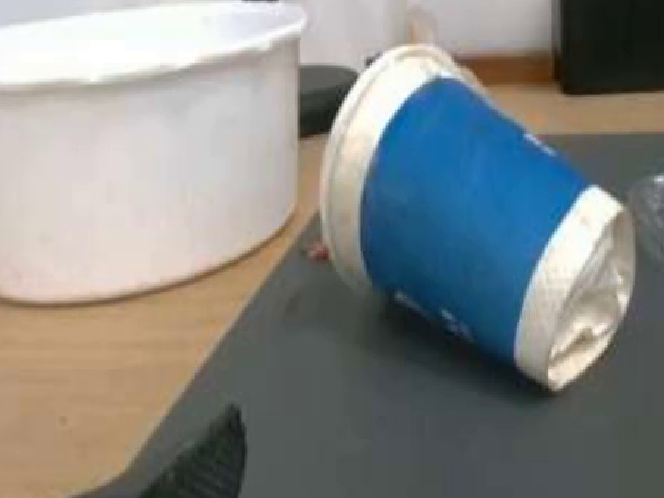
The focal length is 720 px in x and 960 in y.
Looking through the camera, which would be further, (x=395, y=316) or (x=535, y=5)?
(x=535, y=5)

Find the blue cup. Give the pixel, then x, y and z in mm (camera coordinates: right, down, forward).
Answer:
(479, 222), at (55, -7, 263)

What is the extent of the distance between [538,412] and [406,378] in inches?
2.26

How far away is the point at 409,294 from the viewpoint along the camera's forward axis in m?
0.29

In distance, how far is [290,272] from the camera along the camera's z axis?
394mm

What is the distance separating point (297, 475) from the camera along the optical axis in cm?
24.9

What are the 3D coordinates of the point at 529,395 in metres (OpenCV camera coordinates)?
(0.074, 0.042, 0.262)

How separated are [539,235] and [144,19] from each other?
0.38 meters

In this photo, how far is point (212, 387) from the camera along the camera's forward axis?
0.31m

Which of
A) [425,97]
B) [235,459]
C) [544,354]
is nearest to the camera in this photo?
[235,459]

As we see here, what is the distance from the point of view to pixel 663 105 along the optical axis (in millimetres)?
596

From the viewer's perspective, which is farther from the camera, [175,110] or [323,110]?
[323,110]

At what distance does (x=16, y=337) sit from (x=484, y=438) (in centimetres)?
24.3

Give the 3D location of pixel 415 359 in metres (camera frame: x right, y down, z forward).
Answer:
(0.035, 0.035, 0.299)

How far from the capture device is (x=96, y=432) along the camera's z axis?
0.30 m

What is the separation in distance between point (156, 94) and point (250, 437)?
0.481ft

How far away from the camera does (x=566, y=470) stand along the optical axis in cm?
22.3

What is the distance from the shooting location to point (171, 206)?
1.262 feet
